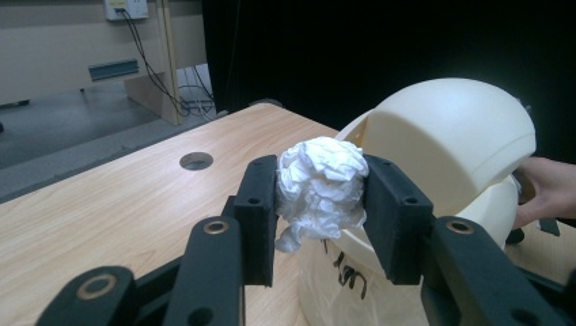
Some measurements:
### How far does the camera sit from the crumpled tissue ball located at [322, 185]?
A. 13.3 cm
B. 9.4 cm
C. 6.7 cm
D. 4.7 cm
B

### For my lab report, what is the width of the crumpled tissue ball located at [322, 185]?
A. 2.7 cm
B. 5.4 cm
A

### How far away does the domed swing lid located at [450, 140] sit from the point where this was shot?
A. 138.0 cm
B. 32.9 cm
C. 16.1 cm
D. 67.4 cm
C

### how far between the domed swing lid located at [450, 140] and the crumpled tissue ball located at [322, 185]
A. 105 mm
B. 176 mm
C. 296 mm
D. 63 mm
A

